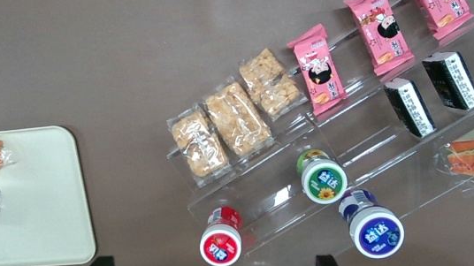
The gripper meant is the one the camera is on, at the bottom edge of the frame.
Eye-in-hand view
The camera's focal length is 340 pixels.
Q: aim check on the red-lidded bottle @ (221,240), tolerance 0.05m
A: No.
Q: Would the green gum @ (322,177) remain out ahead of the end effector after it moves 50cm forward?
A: No.
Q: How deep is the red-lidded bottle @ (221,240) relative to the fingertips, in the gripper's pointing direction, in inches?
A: 11.0in.
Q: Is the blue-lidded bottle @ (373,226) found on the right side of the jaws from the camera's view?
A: Yes.
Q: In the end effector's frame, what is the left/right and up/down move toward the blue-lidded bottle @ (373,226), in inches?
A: Right by 6.0in, down by 2.6in.
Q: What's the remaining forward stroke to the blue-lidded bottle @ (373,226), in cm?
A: 20.6cm.
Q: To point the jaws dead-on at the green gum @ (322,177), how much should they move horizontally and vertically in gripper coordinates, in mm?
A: Right by 112mm, down by 26mm.
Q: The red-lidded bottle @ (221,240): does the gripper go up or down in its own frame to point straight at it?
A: Down.
